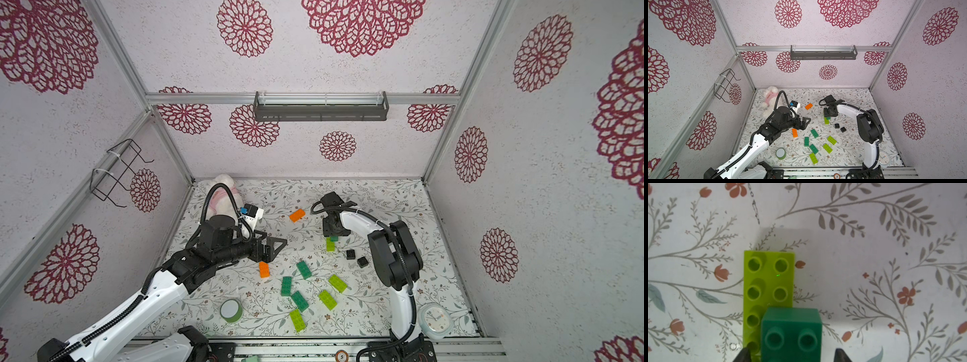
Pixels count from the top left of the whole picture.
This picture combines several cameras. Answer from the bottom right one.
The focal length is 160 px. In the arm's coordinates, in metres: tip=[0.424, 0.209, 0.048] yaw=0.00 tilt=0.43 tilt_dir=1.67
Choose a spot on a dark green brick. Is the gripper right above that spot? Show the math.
Dark green brick: pixel (791, 333)
Spot straight below the gripper: (793, 358)
Offset right in the image ≈ 0.000 m
Offset up in the image ≈ 0.020 m
Image right, in the arm's axes = (cos(yaw), sin(yaw)) = (cos(0.00), sin(0.00)) = (1.000, 0.000)
Image up, in the arm's axes = (-sin(yaw), cos(yaw)) = (0.000, 1.000)
Move = offset right * image right + offset up * image up = 0.000 * (1.000, 0.000) + 0.020 * (0.000, 1.000) = (0.000, 0.020) m
New position = tip + move = (0.424, 0.209) + (0.000, 0.020) = (0.424, 0.229) m
Length of the move = sqrt(0.000^2 + 0.020^2) = 0.02000 m
Lined up (within 0.02 m)? 0.02000 >= 0.02, so no
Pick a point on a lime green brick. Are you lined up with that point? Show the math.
Lime green brick: pixel (768, 278)
Spot straight below the gripper: (793, 358)
Offset right in the image ≈ -0.016 m
Offset up in the image ≈ 0.044 m
Image right, in the arm's axes = (cos(yaw), sin(yaw)) = (cos(0.00), sin(0.00)) = (1.000, 0.000)
Image up, in the arm's axes = (-sin(yaw), cos(yaw)) = (0.000, 1.000)
Move = offset right * image right + offset up * image up = -0.016 * (1.000, 0.000) + 0.044 * (0.000, 1.000) = (-0.016, 0.044) m
New position = tip + move = (0.424, 0.209) + (-0.016, 0.044) = (0.408, 0.253) m
Length of the move = sqrt((-0.016)^2 + 0.044^2) = 0.047 m
Lined up (within 0.02 m)? 0.047 >= 0.02, so no
